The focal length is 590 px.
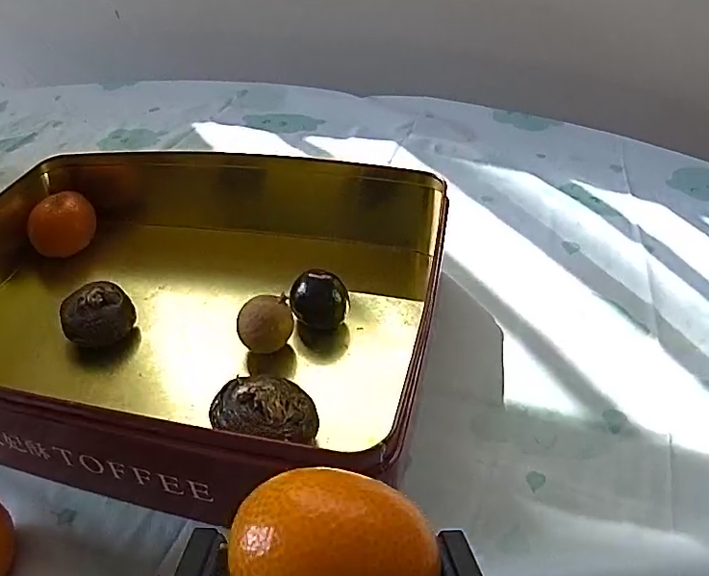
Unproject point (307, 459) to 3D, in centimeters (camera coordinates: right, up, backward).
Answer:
(-1.3, -4.5, -15.3)

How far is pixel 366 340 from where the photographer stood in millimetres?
261

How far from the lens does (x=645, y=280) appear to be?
0.309 metres

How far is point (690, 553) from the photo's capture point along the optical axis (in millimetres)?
173

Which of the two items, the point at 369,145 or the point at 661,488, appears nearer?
the point at 661,488

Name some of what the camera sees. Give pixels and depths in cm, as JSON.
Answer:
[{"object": "orange", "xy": [333, 555], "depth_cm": 9.1}, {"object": "toffee tin", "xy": [62, 459], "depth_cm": 18.3}]

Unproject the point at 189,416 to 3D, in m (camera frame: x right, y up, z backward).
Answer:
(-0.066, -0.050, -0.225)

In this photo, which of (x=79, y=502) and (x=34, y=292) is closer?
(x=79, y=502)

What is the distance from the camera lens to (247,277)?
0.298 metres

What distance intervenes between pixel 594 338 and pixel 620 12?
0.425 metres

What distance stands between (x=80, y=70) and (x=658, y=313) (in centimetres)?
79.5

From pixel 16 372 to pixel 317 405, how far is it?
14.4 cm

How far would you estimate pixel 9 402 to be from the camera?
171 millimetres

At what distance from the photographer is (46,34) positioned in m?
0.732

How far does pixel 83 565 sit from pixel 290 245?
198mm

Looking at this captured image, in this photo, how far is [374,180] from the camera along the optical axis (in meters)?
0.295

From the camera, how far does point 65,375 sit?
0.243 m

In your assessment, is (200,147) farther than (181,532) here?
Yes
